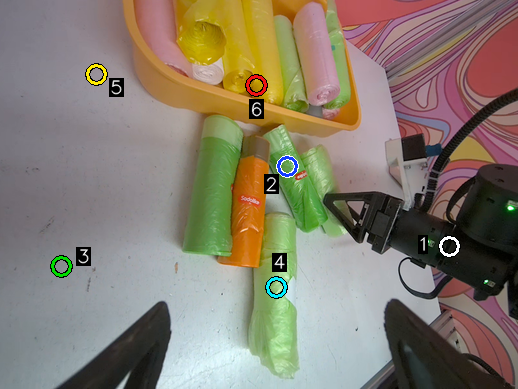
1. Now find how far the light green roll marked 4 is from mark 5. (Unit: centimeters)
The 3D distance between mark 5 and the light green roll marked 4 comes to 27.4 cm.
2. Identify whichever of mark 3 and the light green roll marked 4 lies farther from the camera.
When mark 3 and the light green roll marked 4 are compared by camera distance, the farther is the light green roll marked 4.
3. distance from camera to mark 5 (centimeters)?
The z-distance from the camera to mark 5 is 22.7 cm.
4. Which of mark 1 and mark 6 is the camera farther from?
Of the pair mark 1 and mark 6, the one farther out is mark 6.
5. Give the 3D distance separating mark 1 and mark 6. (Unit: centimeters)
The distance separating mark 1 and mark 6 is roughly 30.4 cm.
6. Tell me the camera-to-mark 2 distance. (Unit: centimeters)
The camera is separated from mark 2 by 29.9 cm.
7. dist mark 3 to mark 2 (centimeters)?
The real-world distance between mark 3 and mark 2 is approximately 24.5 cm.
